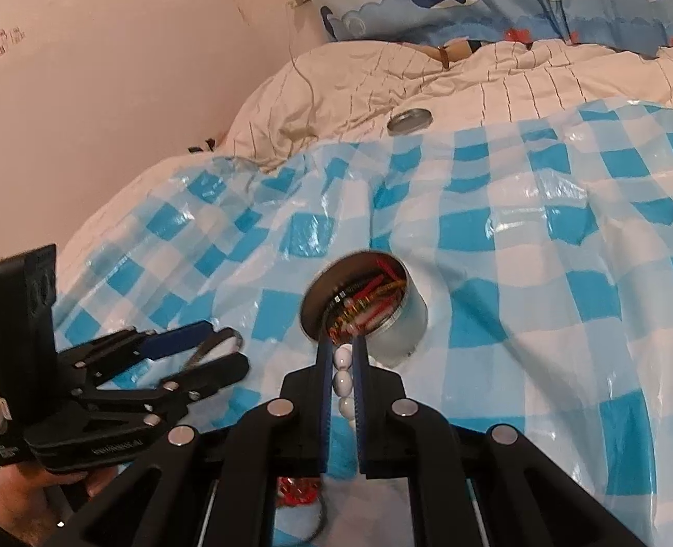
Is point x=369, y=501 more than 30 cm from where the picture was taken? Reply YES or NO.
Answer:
NO
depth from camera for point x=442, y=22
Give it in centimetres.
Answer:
Around 70.1 cm
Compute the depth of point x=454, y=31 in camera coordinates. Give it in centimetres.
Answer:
Around 70.9 cm
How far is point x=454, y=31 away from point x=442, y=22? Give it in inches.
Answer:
Around 1.8 in
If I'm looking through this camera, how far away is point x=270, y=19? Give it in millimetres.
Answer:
Around 911 mm
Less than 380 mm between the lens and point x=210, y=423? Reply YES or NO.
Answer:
YES
